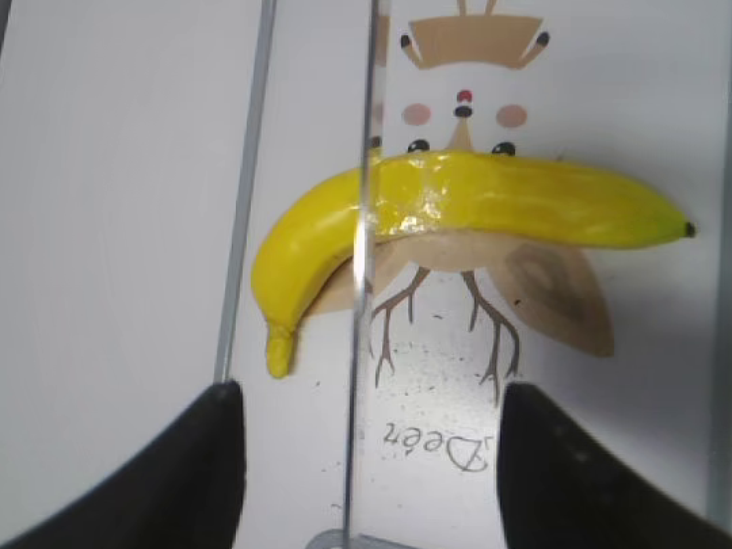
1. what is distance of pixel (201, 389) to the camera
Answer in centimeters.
Around 33.4 cm.
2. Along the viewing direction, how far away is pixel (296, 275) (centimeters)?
Around 28.8 cm.
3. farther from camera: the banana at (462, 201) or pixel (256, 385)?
Pixel (256, 385).
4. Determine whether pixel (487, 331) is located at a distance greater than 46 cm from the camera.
No.
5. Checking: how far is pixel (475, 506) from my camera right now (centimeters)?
Around 28.3 cm.
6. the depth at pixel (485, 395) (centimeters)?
Around 28.4 cm.
